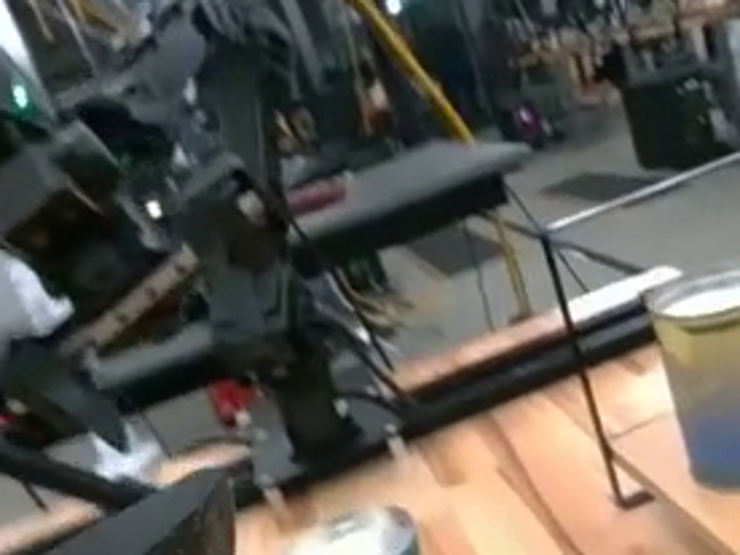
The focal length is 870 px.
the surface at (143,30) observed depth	67 centimeters
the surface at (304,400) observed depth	71 centimeters
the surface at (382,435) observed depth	70 centimeters
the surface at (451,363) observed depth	84 centimeters
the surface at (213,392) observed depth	102 centimeters
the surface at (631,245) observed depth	377 centimeters
